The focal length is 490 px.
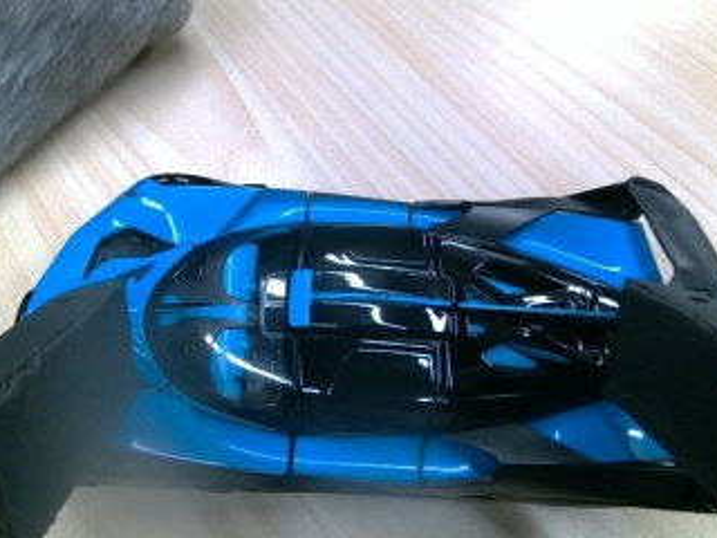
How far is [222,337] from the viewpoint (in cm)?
9.3

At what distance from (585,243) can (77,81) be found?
14.8cm

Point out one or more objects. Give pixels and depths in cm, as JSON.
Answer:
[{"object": "blue toy car", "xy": [355, 337], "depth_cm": 8.9}]

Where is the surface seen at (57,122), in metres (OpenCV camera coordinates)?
(-0.094, -0.046, 0.144)

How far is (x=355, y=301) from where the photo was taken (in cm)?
9.1

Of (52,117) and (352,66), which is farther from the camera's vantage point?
(352,66)

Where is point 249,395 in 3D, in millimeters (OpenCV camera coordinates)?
(-20, 24, 89)

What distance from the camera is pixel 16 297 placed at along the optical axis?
0.119m

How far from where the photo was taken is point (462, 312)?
0.302ft

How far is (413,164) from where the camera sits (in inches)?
5.98

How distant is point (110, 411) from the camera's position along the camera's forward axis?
7.3cm

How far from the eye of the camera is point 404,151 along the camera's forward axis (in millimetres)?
154

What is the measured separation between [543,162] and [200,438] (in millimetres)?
129

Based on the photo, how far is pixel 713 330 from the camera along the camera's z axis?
6.8 cm

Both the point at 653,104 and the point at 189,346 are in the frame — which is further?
the point at 653,104

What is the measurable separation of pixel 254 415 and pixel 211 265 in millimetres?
33

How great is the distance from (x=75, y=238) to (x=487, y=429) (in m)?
0.097

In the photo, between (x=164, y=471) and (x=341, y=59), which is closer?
(x=164, y=471)
